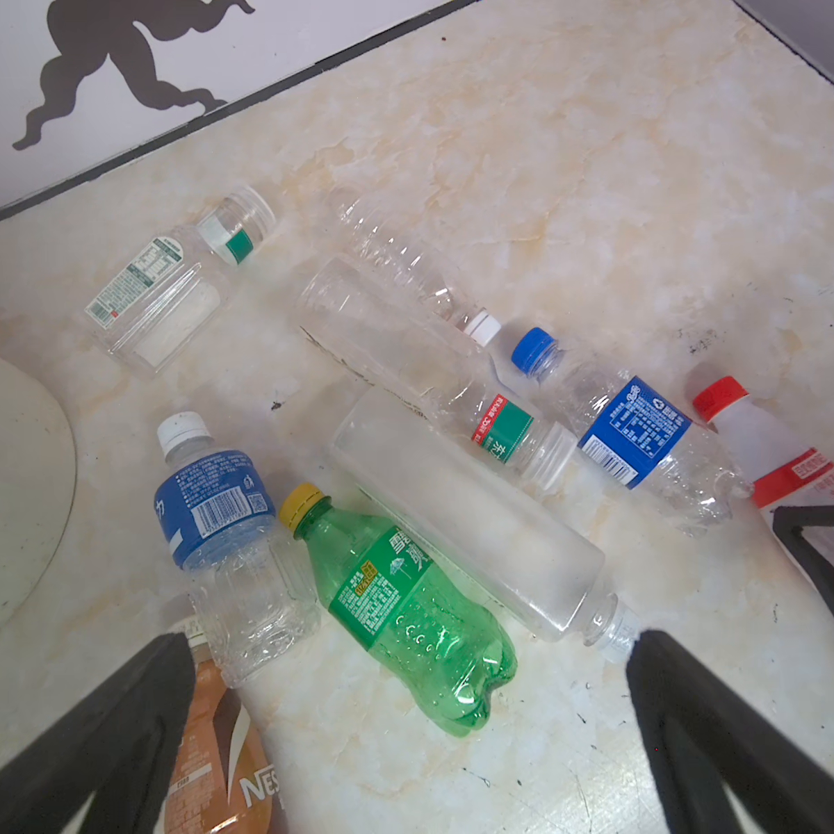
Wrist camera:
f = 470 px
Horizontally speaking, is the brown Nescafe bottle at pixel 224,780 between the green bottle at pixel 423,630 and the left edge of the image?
yes
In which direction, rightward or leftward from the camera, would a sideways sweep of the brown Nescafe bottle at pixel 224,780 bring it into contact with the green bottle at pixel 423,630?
rightward
